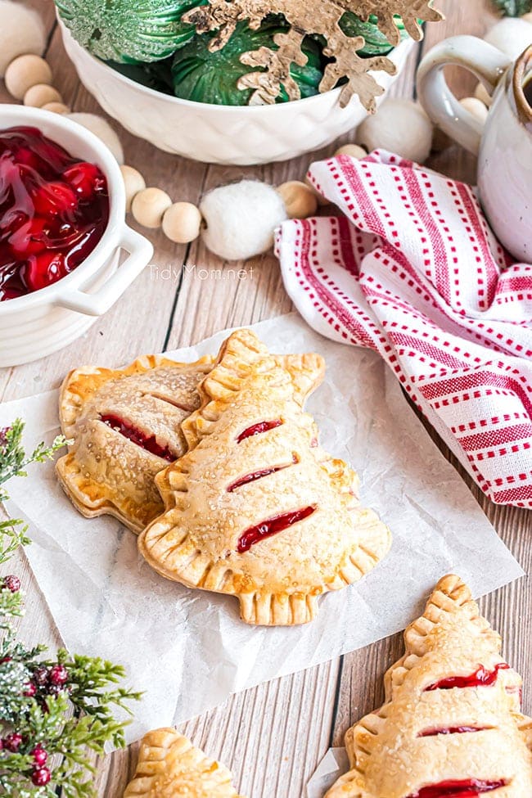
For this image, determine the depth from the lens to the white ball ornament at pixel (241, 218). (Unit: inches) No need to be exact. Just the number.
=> 23
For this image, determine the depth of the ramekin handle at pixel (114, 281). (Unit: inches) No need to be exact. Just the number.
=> 21
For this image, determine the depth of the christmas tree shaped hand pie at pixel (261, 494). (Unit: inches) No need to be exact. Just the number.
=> 20
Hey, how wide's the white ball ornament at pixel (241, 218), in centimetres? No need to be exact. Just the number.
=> 4
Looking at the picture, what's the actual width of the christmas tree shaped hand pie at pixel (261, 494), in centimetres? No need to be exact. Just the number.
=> 11
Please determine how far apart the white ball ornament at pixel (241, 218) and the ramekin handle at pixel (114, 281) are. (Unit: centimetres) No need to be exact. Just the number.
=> 8
